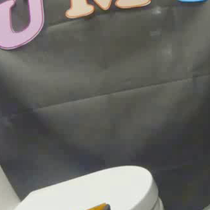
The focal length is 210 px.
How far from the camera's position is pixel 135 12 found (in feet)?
2.72

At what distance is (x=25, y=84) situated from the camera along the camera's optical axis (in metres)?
0.87

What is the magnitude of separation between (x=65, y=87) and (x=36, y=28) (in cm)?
34.7

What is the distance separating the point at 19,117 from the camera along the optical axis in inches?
34.49

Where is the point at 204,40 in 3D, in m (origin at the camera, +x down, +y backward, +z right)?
(-0.330, -0.792, 0.397)

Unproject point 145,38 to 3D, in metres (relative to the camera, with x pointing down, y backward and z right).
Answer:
(-0.318, -0.833, 0.151)

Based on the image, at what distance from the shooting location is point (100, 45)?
84.6 cm

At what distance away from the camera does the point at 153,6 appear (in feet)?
2.71

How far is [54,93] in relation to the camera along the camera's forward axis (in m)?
0.86

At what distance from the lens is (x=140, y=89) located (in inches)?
32.39

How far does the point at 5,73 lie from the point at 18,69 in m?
0.07

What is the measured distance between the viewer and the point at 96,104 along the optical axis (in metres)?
0.84

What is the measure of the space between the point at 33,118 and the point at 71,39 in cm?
40.2

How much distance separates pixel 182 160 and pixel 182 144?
0.09 meters

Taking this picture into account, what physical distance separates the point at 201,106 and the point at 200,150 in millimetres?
219

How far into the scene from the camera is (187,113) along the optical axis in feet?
2.60

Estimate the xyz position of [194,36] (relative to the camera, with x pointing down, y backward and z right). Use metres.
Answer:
(-0.348, -0.803, 0.357)

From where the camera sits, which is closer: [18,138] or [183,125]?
[183,125]

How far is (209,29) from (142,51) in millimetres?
323
